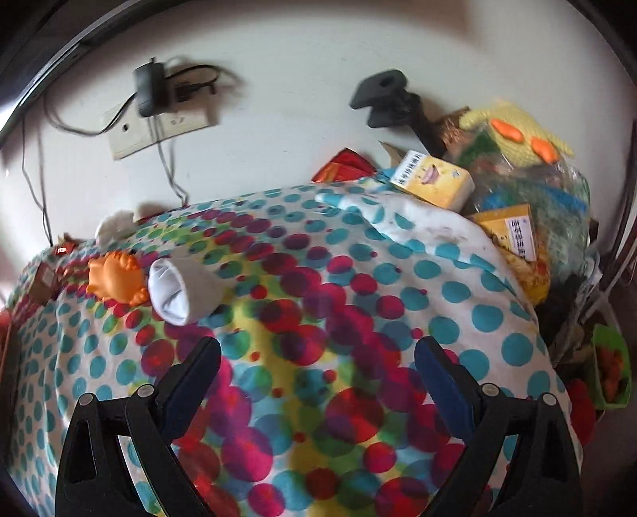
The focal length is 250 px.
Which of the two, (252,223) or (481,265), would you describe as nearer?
(481,265)

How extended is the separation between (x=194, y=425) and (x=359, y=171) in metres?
0.362

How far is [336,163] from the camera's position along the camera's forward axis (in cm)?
32.4

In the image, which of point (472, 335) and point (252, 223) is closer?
point (472, 335)

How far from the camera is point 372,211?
233mm

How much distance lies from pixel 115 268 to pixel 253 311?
14.1 centimetres

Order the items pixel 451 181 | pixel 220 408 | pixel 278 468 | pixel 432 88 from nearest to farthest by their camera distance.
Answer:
pixel 278 468, pixel 220 408, pixel 451 181, pixel 432 88

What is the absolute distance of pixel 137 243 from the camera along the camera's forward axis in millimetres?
280

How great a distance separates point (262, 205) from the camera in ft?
1.028

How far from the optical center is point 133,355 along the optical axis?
154 millimetres

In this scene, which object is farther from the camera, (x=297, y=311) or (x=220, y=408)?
(x=297, y=311)

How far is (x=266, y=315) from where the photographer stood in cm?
17.8

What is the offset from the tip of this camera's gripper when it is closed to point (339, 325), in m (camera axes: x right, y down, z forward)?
(0.014, 0.002, 0.039)

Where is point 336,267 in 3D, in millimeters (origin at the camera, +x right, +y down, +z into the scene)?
(16, -2, 213)

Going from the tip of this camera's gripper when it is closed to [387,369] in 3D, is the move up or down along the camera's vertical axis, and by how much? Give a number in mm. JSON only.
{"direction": "down", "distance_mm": 26}

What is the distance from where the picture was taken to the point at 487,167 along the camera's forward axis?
254 mm

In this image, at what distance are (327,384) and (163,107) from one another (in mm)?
346

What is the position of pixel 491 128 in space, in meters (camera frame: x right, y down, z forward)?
(0.219, -0.178, 0.211)

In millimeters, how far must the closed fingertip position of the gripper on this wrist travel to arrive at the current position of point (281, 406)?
47

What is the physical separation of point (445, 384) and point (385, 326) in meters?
0.092

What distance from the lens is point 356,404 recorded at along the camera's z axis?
126mm

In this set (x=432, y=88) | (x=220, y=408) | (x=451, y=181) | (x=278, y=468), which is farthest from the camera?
(x=432, y=88)

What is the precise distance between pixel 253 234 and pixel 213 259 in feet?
0.169

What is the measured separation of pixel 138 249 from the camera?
10.60 inches

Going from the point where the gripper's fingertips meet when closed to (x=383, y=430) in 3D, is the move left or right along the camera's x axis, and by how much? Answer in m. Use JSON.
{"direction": "right", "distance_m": 0.035}

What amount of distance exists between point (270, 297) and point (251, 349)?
0.162ft

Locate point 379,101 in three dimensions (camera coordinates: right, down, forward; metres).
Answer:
(0.070, -0.191, 0.224)
